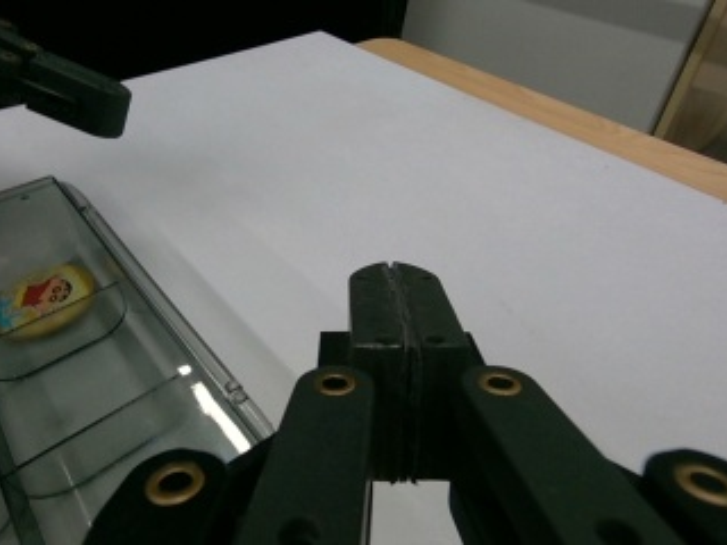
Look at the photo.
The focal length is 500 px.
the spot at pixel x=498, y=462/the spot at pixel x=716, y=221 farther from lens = The spot at pixel x=716, y=221
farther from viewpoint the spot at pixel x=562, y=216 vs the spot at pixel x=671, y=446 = The spot at pixel x=562, y=216
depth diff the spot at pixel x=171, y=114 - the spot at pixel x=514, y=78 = -1036 millimetres
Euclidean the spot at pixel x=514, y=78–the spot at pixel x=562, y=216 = 1274 millimetres
